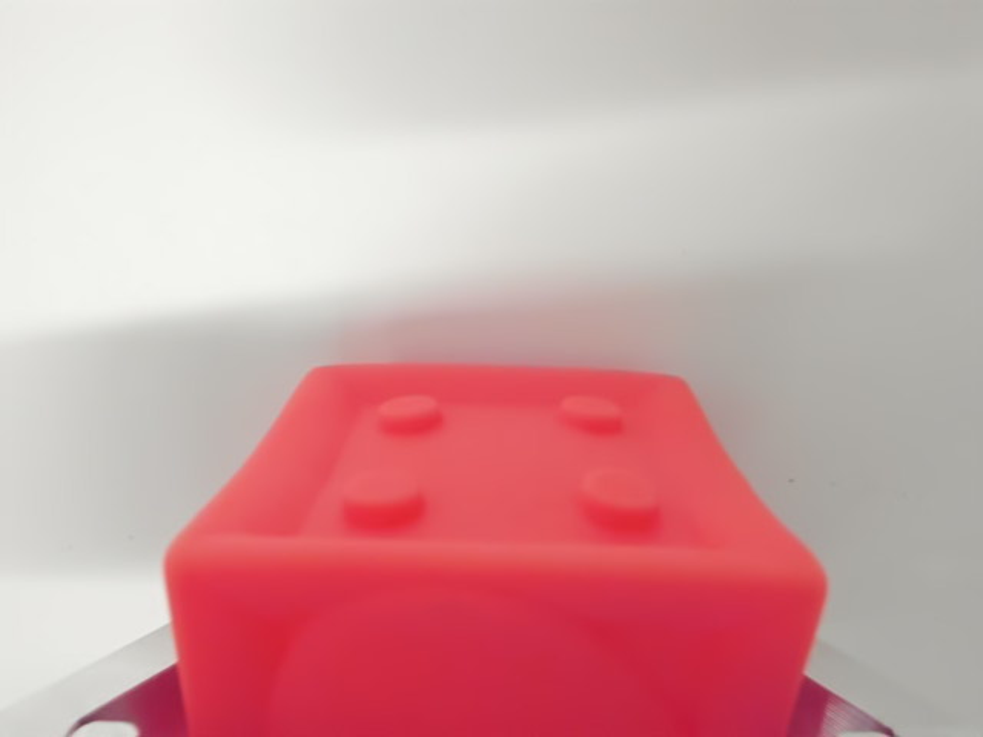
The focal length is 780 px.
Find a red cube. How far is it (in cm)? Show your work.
Pixel: (452, 551)
Edges: (169, 551), (805, 551)
Size in the image = 805 - 169 = 636 px
Actual size ≈ 5.5 cm
Depth = focal length × actual size / size in the image = 780 × 5.5 / 636 = 6.7 cm
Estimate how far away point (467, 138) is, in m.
0.11
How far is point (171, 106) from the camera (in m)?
0.11
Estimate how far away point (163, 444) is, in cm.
12.0
